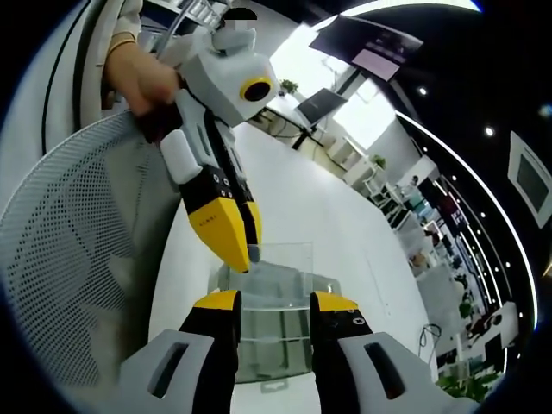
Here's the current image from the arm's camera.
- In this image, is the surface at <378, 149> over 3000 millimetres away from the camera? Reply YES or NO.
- YES
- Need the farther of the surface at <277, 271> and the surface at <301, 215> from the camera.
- The surface at <301, 215>
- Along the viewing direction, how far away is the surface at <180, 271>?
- Roughly 209 millimetres
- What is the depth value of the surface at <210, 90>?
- Roughly 106 millimetres
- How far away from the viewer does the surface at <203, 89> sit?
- Roughly 103 millimetres
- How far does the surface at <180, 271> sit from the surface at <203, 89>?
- Roughly 213 millimetres
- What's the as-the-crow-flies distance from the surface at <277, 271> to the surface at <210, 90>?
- Roughly 139 millimetres
